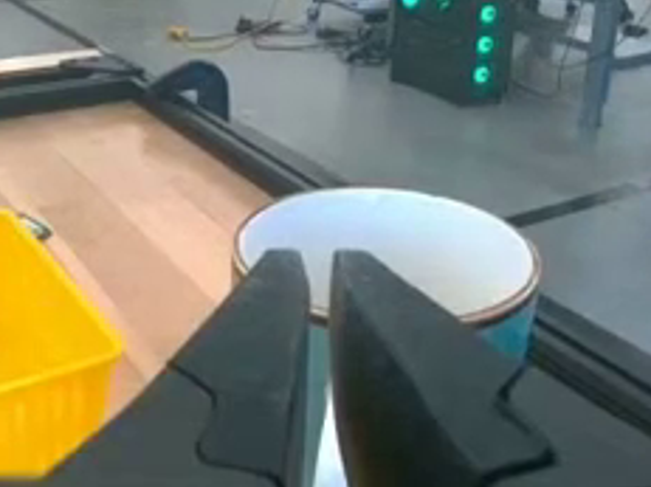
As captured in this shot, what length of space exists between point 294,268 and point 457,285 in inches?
6.79

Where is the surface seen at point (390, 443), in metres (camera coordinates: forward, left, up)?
(0.080, -0.005, -0.017)

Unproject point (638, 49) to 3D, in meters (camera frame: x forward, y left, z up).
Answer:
(3.720, -1.237, 0.780)

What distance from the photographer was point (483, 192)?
2790mm

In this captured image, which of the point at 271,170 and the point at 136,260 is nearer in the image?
the point at 136,260

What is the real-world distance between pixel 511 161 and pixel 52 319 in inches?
109.15

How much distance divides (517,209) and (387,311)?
2.660m

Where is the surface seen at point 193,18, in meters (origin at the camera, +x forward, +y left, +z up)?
(3.943, 0.588, 0.997)

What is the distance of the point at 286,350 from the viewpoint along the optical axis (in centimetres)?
7.7

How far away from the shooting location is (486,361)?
78 mm

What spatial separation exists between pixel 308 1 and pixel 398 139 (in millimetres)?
1256

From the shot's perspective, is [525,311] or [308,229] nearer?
[525,311]

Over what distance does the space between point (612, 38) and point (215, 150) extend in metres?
2.881

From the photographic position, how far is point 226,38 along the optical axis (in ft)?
13.083

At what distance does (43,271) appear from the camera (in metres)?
0.397

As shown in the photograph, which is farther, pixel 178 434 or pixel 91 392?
pixel 91 392

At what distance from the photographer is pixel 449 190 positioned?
280.6cm

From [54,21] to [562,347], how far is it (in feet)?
11.181

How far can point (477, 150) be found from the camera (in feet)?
10.254

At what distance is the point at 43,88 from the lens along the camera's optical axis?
0.761m

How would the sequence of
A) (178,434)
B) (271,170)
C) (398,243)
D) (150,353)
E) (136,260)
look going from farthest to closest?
(271,170), (136,260), (150,353), (398,243), (178,434)

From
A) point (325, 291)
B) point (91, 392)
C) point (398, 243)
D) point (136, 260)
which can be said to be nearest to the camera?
point (325, 291)

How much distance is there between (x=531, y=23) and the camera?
3667 millimetres
